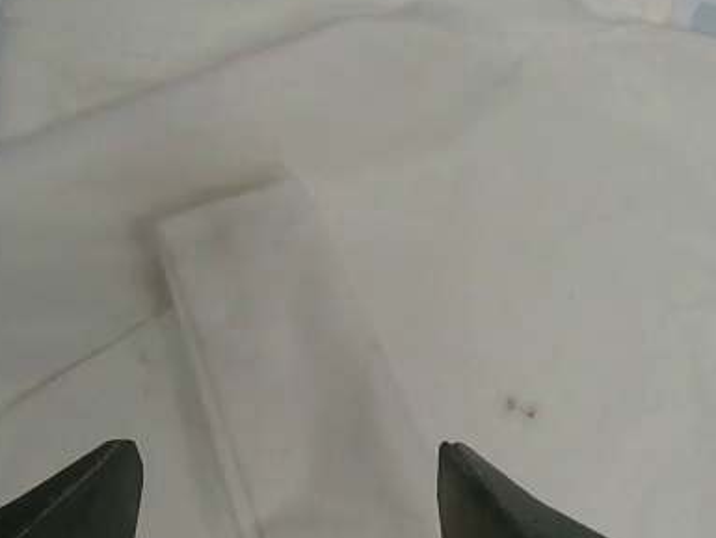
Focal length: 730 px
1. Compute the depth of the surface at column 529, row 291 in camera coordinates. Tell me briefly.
The camera is 27.9cm from the surface at column 529, row 291.
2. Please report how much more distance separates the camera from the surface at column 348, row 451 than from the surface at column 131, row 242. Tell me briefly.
Something like 3.4cm.
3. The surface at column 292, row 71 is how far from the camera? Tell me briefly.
About 23.7cm.
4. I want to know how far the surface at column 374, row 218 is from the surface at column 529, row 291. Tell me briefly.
That's roughly 7.0cm.
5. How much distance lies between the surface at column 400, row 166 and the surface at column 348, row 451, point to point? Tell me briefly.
10.2cm
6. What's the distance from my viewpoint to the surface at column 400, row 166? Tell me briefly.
It's about 25.4cm away.
